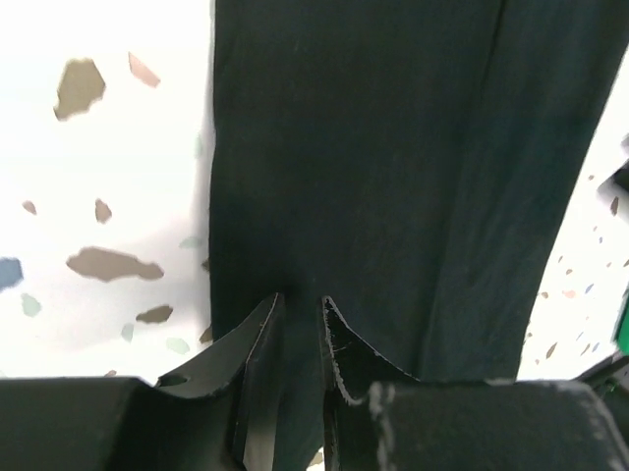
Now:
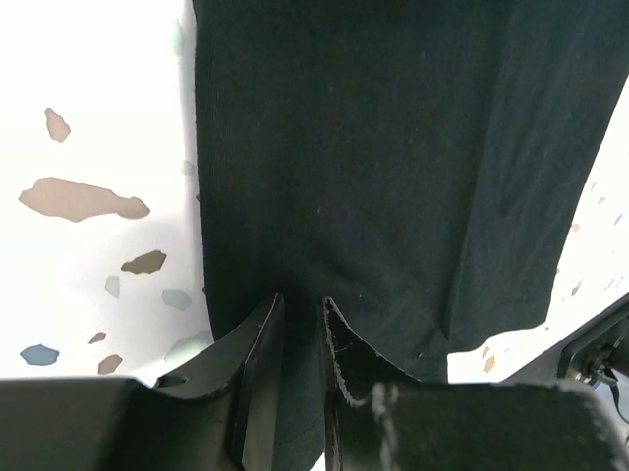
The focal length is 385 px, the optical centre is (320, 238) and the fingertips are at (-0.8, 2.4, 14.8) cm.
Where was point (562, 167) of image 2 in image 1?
[526, 243]
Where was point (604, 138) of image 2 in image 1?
[565, 216]
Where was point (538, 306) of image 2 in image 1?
[508, 367]
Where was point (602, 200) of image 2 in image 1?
[570, 272]
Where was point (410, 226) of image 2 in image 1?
[384, 291]
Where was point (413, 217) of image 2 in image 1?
[387, 283]
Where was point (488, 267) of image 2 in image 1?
[458, 328]
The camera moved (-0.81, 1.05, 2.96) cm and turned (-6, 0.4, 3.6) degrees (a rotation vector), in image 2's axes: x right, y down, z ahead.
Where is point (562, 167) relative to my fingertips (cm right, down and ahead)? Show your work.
Same point in image 1: (526, 243)
Lens distortion: small
With the camera's turn undone = (526, 243) rotated by (6, -0.4, -3.6) degrees = (522, 190)
Parallax in x = 522 - 562 = -40 px
Pixels from centre = 522 - 320 = 202 px
Depth = (focal length * move right - pixels from centre * move ahead) / parallax = (385 * (-0.81) - 202 * 2.96) / (-40) = (-311.85 - 597.92) / (-40) = -909.77 / (-40) = 22.7 cm
Right of the camera ~ 14.4 cm
Down from the camera ~ -4.3 cm
Offset = (right, down, depth) - fingertips = (14.4, -4.3, 22.7) - (-0.8, 2.4, 14.8) = (15.2, -6.7, 7.9) cm
Would closing now pinch that exact spot? no
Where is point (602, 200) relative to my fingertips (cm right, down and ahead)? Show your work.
Same point in image 1: (570, 272)
Lens distortion: small
With the camera's turn undone = (570, 272) rotated by (6, -0.4, -3.6) degrees = (566, 216)
Parallax in x = 566 - 602 = -36 px
Pixels from centre = 566 - 320 = 246 px
Depth = (focal length * move right - pixels from centre * move ahead) / parallax = (385 * (-0.81) - 246 * 2.96) / (-36) = (-311.85 - 728.16) / (-36) = -1040.01 / (-36) = 28.9 cm
Right of the camera ~ 21.5 cm
Down from the camera ~ -2.9 cm
Offset = (right, down, depth) - fingertips = (21.5, -2.9, 28.9) - (-0.8, 2.4, 14.8) = (22.3, -5.3, 14.1) cm
Would closing now pinch that exact spot? no
